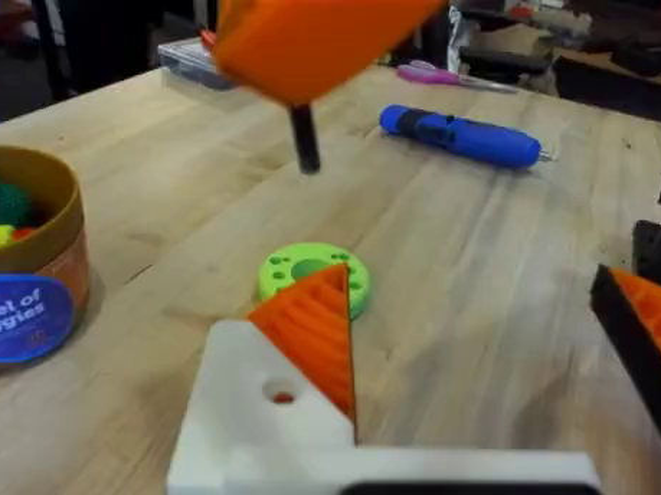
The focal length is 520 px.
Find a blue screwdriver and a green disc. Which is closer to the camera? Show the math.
Blue screwdriver: pixel (487, 143), depth: about 63.7 cm
Green disc: pixel (301, 258), depth: about 42.9 cm
Depths: 42.9 < 63.7
Closer to the camera: green disc
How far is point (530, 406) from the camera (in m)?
0.359
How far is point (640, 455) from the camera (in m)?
0.337
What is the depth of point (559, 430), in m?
0.345
